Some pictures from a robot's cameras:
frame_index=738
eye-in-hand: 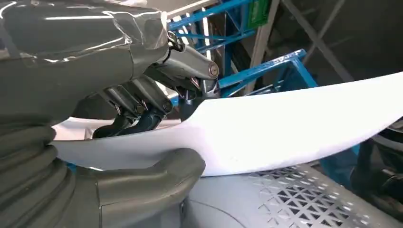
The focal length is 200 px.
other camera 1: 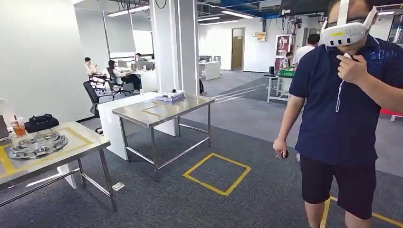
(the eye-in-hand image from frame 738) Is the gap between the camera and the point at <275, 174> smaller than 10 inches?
Yes
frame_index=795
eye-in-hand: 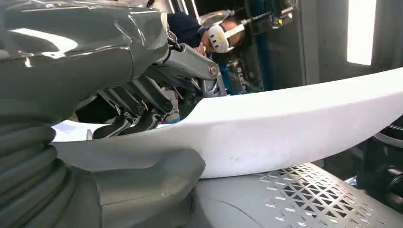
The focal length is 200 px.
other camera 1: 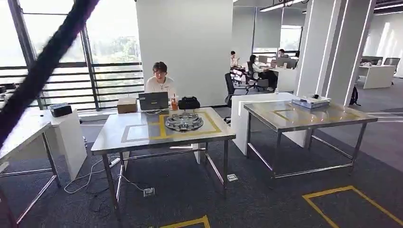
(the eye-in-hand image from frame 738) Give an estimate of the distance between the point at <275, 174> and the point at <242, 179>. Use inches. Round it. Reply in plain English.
~1 inch
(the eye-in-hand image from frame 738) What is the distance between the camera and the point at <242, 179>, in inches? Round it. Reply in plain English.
Close to 6 inches.
